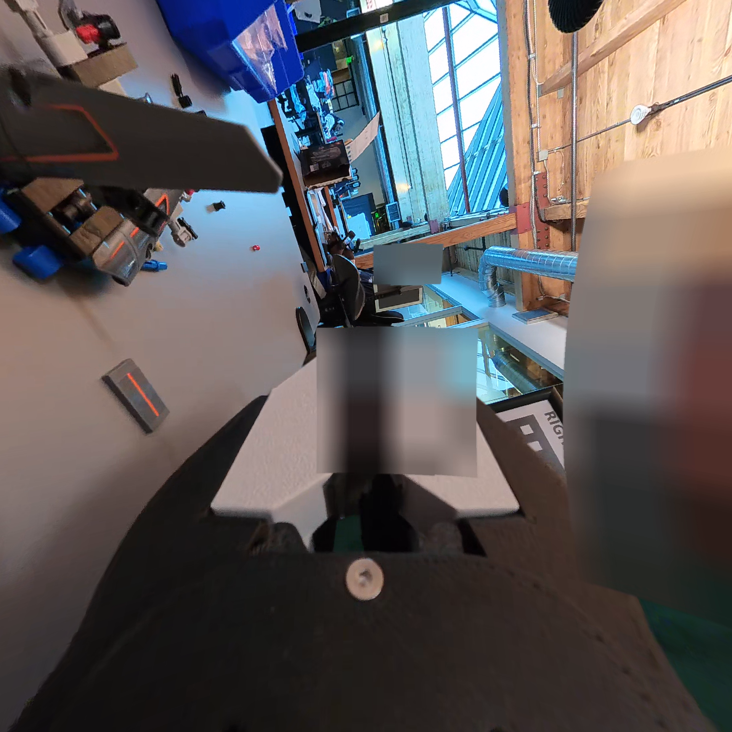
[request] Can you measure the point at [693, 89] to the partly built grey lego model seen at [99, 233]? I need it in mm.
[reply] 3737 millimetres
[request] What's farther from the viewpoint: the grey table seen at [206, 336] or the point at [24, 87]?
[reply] The grey table seen at [206, 336]
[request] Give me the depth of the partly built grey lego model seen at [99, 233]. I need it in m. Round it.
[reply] 0.12 metres
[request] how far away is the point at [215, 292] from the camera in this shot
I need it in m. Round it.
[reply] 0.24 metres
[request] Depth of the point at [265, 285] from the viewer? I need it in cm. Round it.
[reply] 36 centimetres
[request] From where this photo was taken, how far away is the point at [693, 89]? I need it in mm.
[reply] 2193 millimetres
